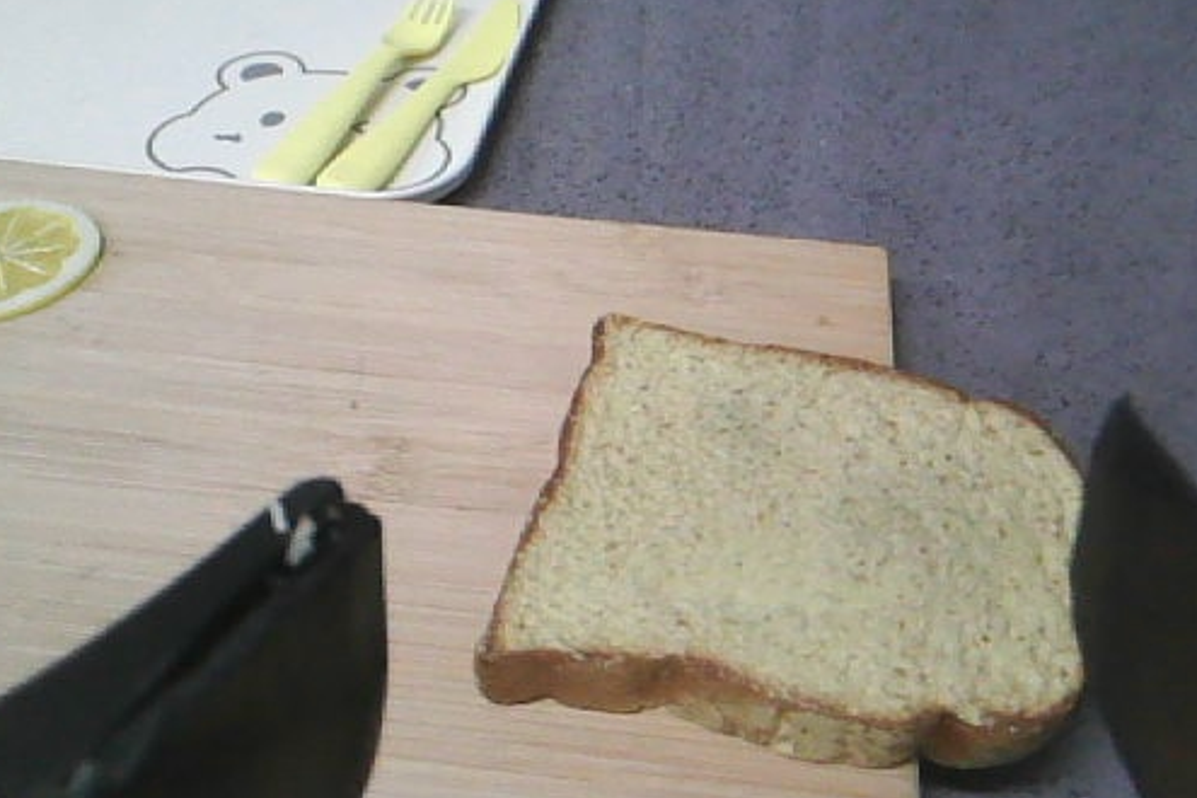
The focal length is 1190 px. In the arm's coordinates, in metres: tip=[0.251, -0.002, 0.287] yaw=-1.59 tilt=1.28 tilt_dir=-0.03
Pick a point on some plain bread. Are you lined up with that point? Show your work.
Plain bread: at (799, 550)
Going straight down, the gripper lands: below the picture
Gap right in the picture ≈ 0.025 m
Gap up in the picture ≈ 0.113 m
Picture right, in the arm's axes = (cos(yaw), sin(yaw)) = (cos(-1.59), sin(-1.59)) = (-0.019, -1.000)
Picture up, in the arm's axes = (-sin(yaw), cos(yaw)) = (1.000, -0.019)
Move = gap right * picture right + gap up * picture up = 0.025 * (-0.019, -1.000) + 0.113 * (1.000, -0.019) = (0.113, -0.027) m
Target = tip + move = (0.251, -0.002) + (0.113, -0.027) = (0.364, -0.029) m
Length of the move = sqrt(0.113^2 + (-0.027)^2) = 0.116 m
Lined up (within 0.02 m)? 0.116 >= 0.02, so no
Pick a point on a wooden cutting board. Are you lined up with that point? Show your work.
Wooden cutting board: at (293, 402)
Going straight down, the gripper lands: below the picture
Gap right in the picture ≈ -0.116 m
Gap up in the picture ≈ 0.171 m
Picture right, in the arm's axes = (cos(yaw), sin(yaw)) = (cos(-1.59), sin(-1.59)) = (-0.019, -1.000)
Picture up, in the arm's axes = (-sin(yaw), cos(yaw)) = (1.000, -0.019)
Move = gap right * picture right + gap up * picture up = -0.116 * (-0.019, -1.000) + 0.171 * (1.000, -0.019) = (0.173, 0.113) m
Target = tip + move = (0.251, -0.002) + (0.173, 0.113) = (0.424, 0.111) m
Length of the move = sqrt(0.173^2 + 0.113^2) = 0.207 m
Lined up (within 0.02 m)? 0.207 >= 0.02, so no
